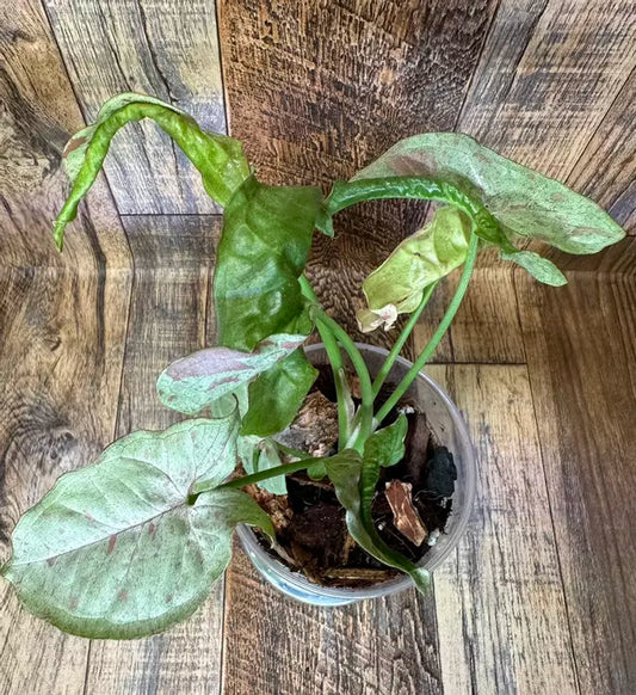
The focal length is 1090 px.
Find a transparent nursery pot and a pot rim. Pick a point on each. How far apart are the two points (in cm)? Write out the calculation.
Transparent nursery pot: pixel (462, 496), depth ≈ 48.9 cm
Pot rim: pixel (401, 579), depth ≈ 46.7 cm
Difference across the image ≈ 4.4 cm
Depth difference = 48.9 − 46.7 = 2.2 cm
Total distance = √(difference across the image² + depth difference²) = √(4.4² + 2.2²) = 4.9 cm
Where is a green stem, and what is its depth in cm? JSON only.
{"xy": [436, 334], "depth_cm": 44.2}
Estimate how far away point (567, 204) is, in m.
0.405
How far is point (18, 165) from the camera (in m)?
0.565
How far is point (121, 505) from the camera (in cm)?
39.6
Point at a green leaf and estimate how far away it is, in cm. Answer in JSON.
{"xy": [501, 190], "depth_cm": 41.4}
